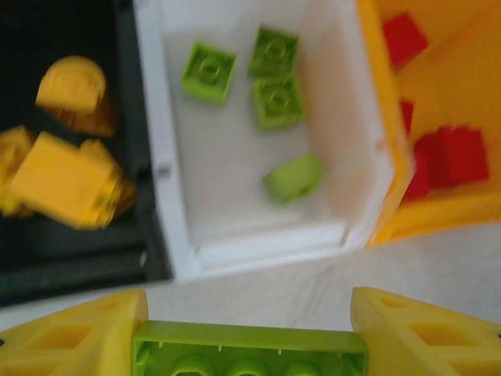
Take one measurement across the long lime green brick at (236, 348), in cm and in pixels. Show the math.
Real span ≈ 6.3 cm
Opposite edges: (132, 348), (365, 348)
Span in pixels = 365 − 132 = 233 px
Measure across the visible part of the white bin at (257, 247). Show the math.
Real span ≈ 12.0 cm
Opposite edges: (150, 141), (380, 115)
Span in pixels = √((380 − 150)² + (141 − 115)²) = 231 px
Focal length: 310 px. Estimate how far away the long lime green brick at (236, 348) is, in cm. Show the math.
Distance = focal length × real span ÷ span in pixels = 310 × 6.3 ÷ 233 = 8.4 cm
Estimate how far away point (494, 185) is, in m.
0.220
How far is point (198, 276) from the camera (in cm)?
18.1
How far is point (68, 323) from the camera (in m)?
0.070
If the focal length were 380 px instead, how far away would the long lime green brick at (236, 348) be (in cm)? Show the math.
Distance = focal length × real span ÷ span in pixels = 380 × 6.3 ÷ 233 = 10.3 cm
